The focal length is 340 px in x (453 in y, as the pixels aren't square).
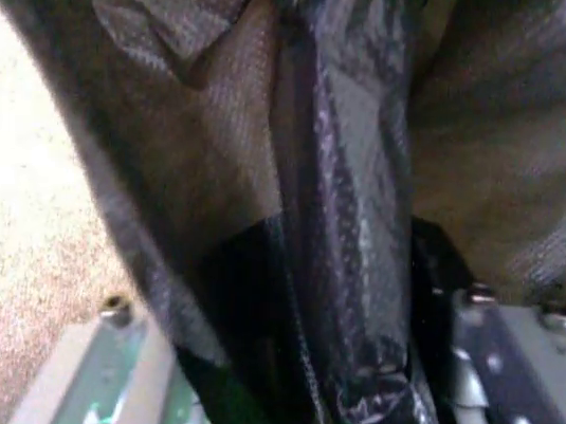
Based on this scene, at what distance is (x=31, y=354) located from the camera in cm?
26.6

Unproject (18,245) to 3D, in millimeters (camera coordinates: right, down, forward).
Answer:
(-199, 19, 254)

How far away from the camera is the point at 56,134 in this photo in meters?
0.254

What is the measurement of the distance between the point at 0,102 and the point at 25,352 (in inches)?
5.65

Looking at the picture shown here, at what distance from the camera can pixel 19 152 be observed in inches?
9.74

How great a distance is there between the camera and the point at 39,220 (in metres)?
0.256

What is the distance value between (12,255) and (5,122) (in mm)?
74

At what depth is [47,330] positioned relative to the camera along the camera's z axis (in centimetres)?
26.8

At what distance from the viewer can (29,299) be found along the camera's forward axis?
26.1 cm

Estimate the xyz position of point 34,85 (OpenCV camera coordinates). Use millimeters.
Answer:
(-179, -69, 244)

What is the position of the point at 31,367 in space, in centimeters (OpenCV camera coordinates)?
(-20.4, 9.4, 27.2)

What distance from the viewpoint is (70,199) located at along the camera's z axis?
261mm

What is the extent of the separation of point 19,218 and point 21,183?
2.0 centimetres

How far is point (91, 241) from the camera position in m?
0.270

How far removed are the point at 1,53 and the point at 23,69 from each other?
0.046ft

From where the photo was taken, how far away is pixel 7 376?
0.863 feet
